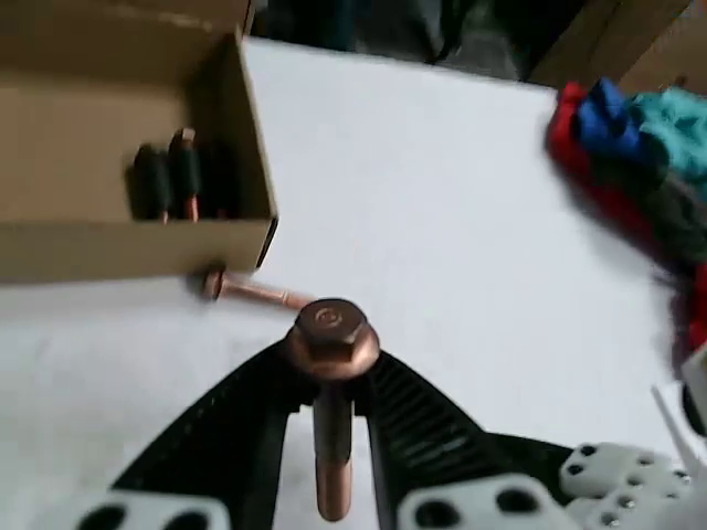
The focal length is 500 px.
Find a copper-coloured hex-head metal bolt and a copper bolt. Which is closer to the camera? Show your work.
Copper-coloured hex-head metal bolt: pixel (333, 341), depth ~ 11.5 cm
Copper bolt: pixel (219, 282), depth ~ 28.5 cm
Compare the depths: 11.5 < 28.5
Closer to the camera: copper-coloured hex-head metal bolt
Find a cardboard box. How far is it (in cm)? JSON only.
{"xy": [104, 77], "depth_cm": 34.2}
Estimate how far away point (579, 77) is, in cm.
208.1
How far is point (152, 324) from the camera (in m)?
0.27
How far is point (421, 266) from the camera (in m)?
0.36
